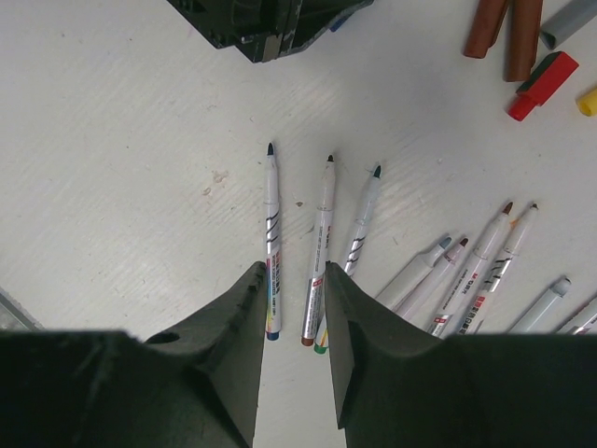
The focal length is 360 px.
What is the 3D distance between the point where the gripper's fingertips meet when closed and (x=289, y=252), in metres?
0.091

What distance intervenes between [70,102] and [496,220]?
271 millimetres

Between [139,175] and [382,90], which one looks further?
[139,175]

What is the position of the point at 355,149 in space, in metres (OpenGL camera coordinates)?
(0.033, 0.045, -0.213)

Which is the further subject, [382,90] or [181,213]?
[181,213]

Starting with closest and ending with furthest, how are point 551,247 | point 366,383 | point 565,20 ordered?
point 366,383 → point 565,20 → point 551,247

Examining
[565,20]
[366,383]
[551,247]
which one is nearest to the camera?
[366,383]

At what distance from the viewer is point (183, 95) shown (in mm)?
216

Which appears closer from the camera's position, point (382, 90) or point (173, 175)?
point (382, 90)

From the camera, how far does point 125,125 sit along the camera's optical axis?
226mm

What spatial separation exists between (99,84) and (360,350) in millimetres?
231

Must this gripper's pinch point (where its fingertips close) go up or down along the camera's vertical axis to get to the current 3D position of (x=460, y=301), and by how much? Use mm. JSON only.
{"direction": "down", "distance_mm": 29}

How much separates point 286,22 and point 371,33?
0.285 feet

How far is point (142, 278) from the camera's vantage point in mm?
263

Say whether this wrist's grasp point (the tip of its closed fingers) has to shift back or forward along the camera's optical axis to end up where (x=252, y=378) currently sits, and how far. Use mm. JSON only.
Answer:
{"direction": "back", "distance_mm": 50}

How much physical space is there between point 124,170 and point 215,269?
0.088m

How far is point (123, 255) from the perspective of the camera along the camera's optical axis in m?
0.258

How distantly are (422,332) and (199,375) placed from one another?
50 mm

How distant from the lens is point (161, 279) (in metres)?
0.261

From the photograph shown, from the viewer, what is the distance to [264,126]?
21.6 centimetres

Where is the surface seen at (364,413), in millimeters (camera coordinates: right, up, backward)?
(12, -35, -68)

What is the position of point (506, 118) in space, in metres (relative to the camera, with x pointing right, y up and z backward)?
(0.113, 0.059, -0.197)

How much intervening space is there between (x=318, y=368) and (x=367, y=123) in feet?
0.580

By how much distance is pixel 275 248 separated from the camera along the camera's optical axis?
237mm

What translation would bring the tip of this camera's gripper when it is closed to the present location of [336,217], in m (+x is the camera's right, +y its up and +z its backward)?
(0.024, 0.024, -0.080)

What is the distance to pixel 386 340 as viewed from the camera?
0.072 meters

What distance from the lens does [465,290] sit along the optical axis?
0.735 ft
